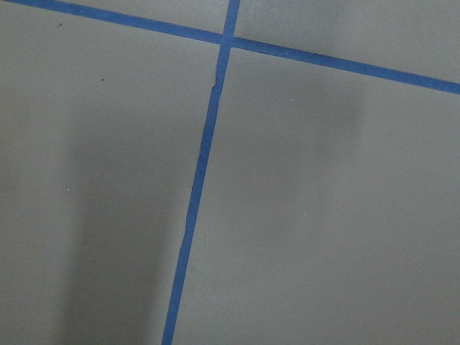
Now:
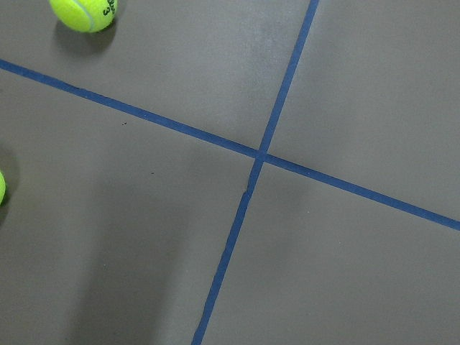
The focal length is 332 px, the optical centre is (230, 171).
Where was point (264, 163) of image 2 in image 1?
[232, 49]
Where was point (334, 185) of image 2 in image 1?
[319, 63]
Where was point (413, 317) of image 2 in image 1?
[424, 203]
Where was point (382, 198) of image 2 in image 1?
[378, 71]
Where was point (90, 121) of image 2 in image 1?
[19, 29]
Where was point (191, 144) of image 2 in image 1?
[142, 39]
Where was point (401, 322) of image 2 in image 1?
[411, 211]
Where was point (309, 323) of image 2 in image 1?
[305, 224]
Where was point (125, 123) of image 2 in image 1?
[60, 24]
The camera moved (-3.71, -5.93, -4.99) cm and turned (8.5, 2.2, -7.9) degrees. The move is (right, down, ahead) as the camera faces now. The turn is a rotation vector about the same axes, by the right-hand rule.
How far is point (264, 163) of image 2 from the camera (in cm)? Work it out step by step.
Match in image 1: (232, 49)
Lens distortion: small
With the camera's turn undone = (232, 49) rotated by (-8.5, -2.2, 7.9) degrees = (232, 103)
Parallax in y = 103 − 163 = -60 px
Pixels from centre = 103 − 171 = -68 px
Depth = (focal length × move down − pixels from centre × move ahead) / parallax = (332 × (-5.93) − (-68) × (-4.99)) / (-60) = (-1968.76 − 339.32) / (-60) = -2308.08 / (-60) = 38.5 cm
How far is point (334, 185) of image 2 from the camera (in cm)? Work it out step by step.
Match in image 1: (319, 63)
Lens distortion: small
With the camera's turn undone = (319, 63) rotated by (-8.5, -2.2, 7.9) degrees = (313, 128)
Parallax in y = 128 − 185 = -57 px
Pixels from centre = 128 − 171 = -43 px
Depth = (focal length × move down − pixels from centre × move ahead) / parallax = (332 × (-5.93) − (-43) × (-4.99)) / (-57) = (-1968.76 − 214.57) / (-57) = -2183.33 / (-57) = 38.3 cm
